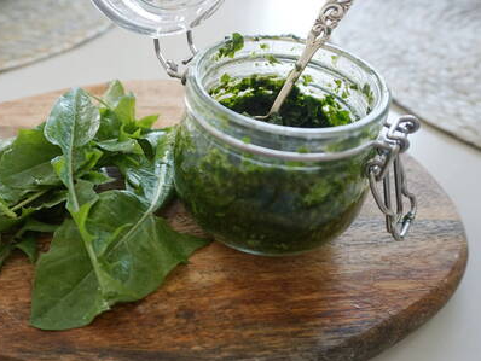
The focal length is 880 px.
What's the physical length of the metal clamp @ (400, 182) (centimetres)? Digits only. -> 5.5
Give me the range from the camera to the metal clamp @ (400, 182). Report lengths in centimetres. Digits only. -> 42.3
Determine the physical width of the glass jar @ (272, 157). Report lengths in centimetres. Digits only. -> 10.1
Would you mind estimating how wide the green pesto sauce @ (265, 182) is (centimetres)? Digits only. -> 8.9
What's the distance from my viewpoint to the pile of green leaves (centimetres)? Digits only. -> 42.5
